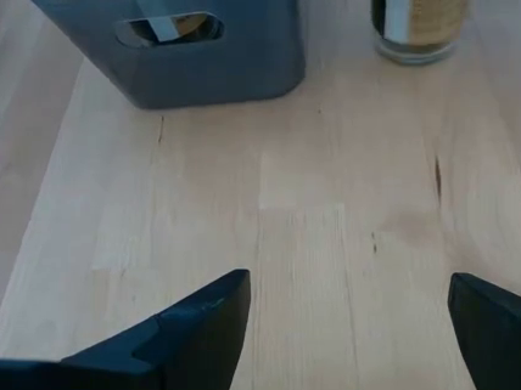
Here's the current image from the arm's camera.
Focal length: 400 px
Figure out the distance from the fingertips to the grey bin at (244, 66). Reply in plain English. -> I estimate 16 cm.
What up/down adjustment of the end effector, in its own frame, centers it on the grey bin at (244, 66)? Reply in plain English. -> Go 6 cm up.
